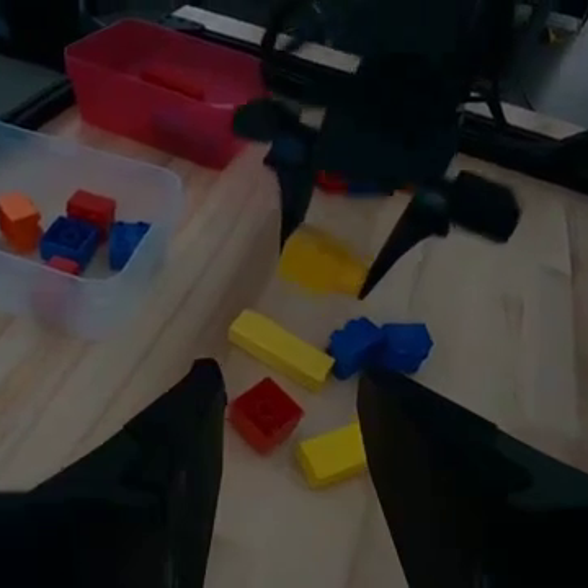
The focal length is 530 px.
Operator: In a coordinate system for this image where y increases upward, would the small yellow block seen at column 332, row 456 get a higher y value than the blue block seen at column 353, row 348? Answer in JSON.
Robot: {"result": "no"}
Operator: If this image were rotated 180 degrees, which side of the blue block seen at column 353, row 348 would the gripper be on, right or left? Answer in JSON.
Robot: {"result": "right"}
